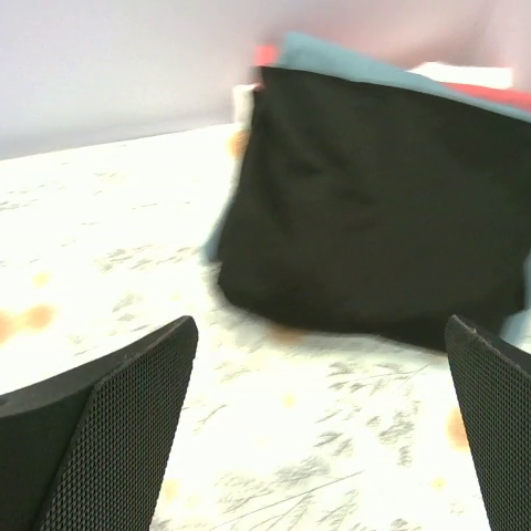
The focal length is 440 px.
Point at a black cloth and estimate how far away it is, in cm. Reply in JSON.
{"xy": [382, 215], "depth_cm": 33.3}
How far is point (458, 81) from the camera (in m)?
0.436
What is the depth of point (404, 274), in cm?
32.9
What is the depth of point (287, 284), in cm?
32.4
